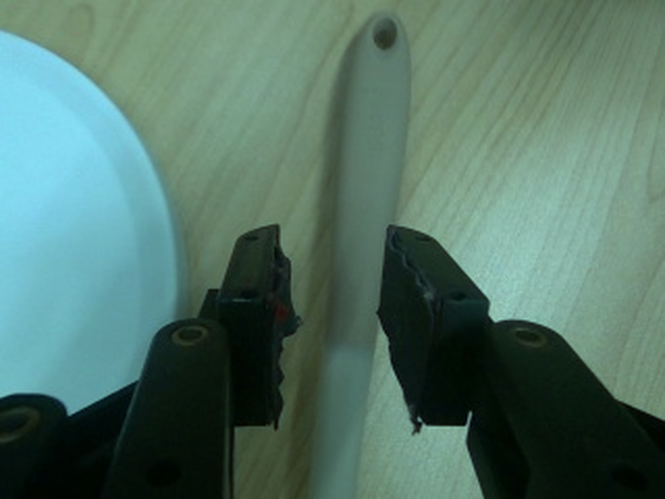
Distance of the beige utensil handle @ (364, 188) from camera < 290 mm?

Yes

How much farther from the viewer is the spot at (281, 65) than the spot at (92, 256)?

28 mm

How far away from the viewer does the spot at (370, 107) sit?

152 mm

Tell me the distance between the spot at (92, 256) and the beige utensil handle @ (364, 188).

92 mm

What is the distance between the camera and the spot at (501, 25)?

179 mm

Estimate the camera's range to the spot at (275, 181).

162 mm

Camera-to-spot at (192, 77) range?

168 mm

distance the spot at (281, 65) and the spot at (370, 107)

44 mm

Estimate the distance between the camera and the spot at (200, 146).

163 mm

